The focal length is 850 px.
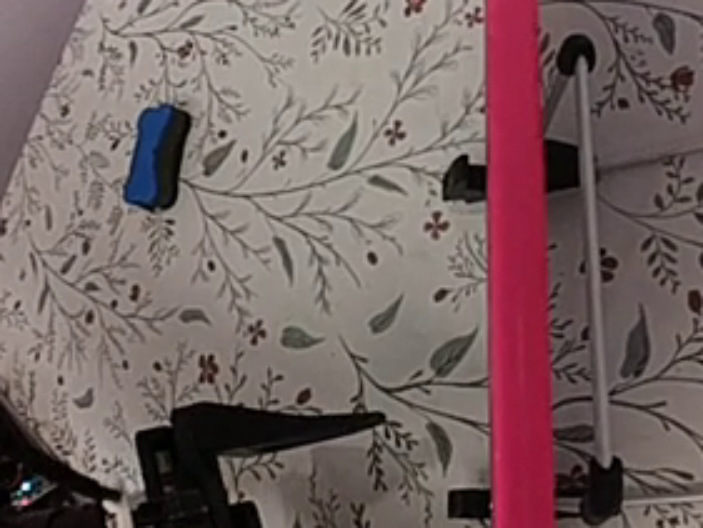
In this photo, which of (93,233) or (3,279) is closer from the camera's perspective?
(93,233)

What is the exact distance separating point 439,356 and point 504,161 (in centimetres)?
32.1

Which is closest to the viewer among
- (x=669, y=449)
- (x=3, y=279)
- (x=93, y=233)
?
(x=669, y=449)

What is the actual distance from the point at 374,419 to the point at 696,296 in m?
0.15

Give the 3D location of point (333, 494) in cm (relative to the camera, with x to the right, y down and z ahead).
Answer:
(-1.2, 11.9, 43.5)

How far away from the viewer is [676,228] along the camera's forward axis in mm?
345

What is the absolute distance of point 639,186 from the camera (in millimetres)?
360

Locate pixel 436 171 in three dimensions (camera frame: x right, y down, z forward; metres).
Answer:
(0.044, -0.047, 0.435)

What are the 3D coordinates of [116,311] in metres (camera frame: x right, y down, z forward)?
(-0.166, 0.035, 0.591)

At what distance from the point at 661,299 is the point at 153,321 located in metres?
0.34

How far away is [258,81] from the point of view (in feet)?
1.78

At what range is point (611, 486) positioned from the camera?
1.059 feet

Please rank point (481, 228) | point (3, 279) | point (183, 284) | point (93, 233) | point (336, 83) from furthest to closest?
point (3, 279) → point (93, 233) → point (183, 284) → point (336, 83) → point (481, 228)

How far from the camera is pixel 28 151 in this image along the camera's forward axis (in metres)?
0.73

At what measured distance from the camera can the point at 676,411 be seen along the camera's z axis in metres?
0.33

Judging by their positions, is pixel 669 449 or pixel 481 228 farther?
pixel 481 228

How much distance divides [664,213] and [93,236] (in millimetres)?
433

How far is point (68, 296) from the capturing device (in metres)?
0.64

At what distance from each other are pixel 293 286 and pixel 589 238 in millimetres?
184

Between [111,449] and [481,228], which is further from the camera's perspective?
[111,449]

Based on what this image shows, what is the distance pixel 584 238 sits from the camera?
0.37 meters

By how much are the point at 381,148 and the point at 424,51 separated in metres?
0.06

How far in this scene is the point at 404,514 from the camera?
40.7 cm
